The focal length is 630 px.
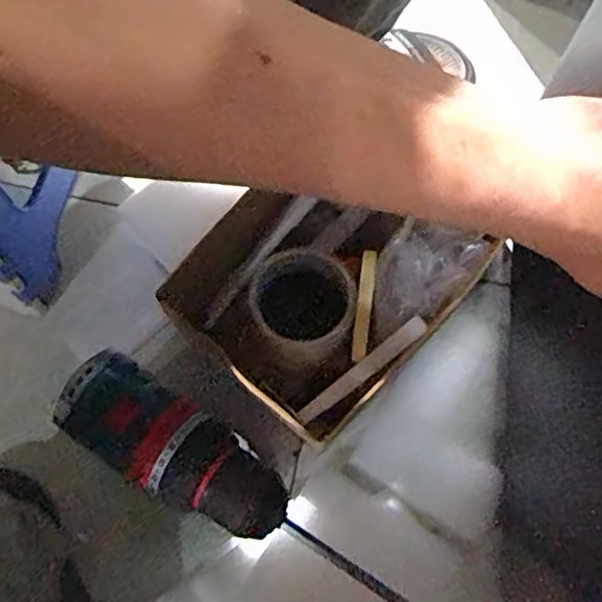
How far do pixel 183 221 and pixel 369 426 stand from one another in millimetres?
274

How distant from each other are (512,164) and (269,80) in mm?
86

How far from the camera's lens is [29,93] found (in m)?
0.20

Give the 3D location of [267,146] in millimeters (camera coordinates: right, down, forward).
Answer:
(-11, -52, 213)

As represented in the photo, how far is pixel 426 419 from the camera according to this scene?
0.58 meters

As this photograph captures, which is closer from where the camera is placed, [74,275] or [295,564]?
[295,564]

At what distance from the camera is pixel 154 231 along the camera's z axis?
2.069 ft

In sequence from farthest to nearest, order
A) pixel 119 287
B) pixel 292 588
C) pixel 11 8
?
pixel 119 287
pixel 292 588
pixel 11 8

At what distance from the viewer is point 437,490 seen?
1.802ft

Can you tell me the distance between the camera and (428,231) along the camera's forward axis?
0.52 metres

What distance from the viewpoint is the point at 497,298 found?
0.63 meters

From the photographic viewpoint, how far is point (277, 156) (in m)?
0.22

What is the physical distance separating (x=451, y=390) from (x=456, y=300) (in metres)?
0.12

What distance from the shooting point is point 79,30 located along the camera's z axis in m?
0.19

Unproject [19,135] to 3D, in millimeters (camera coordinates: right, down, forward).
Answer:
(-96, -56, 213)

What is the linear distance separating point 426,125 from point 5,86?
136 millimetres

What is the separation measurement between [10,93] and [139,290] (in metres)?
0.44

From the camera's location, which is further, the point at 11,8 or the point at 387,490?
the point at 387,490

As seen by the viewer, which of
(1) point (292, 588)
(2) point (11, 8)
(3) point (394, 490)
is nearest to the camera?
(2) point (11, 8)

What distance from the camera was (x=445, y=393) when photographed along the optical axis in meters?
0.59

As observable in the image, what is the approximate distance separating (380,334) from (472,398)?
5.18 inches

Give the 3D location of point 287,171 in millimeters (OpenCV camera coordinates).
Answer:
(-5, -46, 222)
